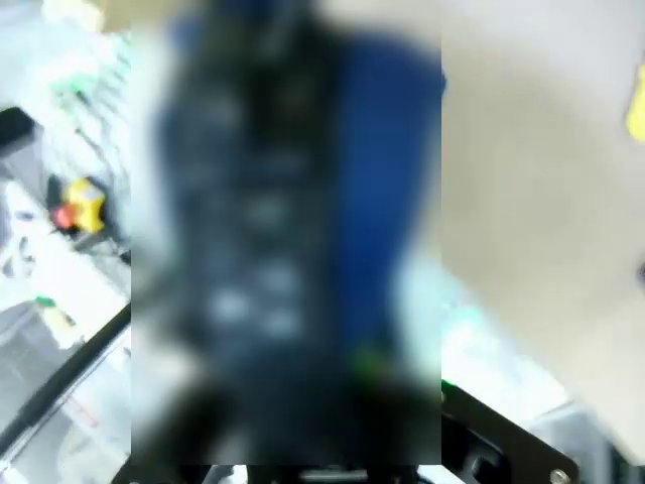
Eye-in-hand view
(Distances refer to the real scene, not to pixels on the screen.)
The distance of the spot at (512, 90) from the spot at (471, 39) is about 1.4 inches.
A straight line from the spot at (616, 393) to the spot at (505, 123) would be 10.3 inches long.
Measured in 3D, the distance from the spot at (623, 93) to the spot at (629, 147) is 1.3 inches.
Between the spot at (512, 90) and the spot at (616, 393), the lens is nearest to the spot at (512, 90).
